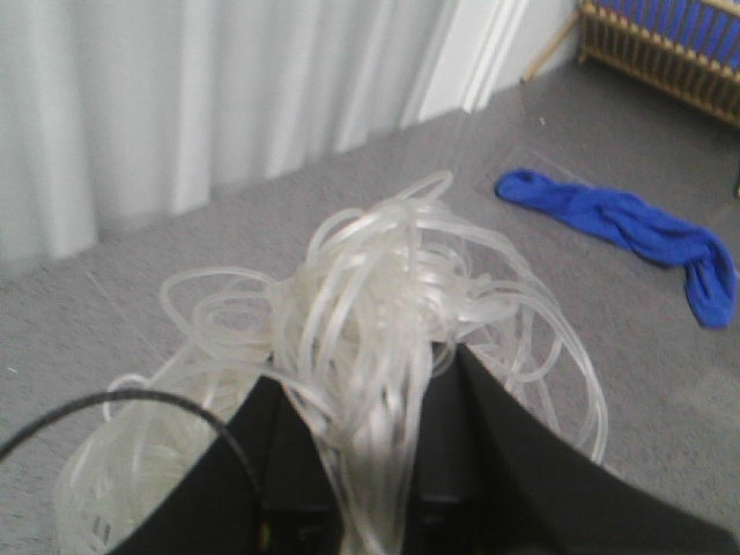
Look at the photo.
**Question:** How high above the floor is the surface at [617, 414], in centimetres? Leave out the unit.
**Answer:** 0.0

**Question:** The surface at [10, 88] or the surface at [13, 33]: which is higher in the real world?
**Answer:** surface at [13, 33]

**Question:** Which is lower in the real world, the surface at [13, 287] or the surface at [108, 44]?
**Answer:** surface at [13, 287]

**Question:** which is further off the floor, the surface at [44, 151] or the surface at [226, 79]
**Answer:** surface at [226, 79]

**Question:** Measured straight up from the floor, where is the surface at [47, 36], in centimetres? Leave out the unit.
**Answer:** 23.6

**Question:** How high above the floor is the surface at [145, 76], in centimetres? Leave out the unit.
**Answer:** 18.2

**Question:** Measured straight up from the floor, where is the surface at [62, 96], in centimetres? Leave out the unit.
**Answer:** 18.4

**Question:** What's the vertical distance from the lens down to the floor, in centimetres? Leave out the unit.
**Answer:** 45.6

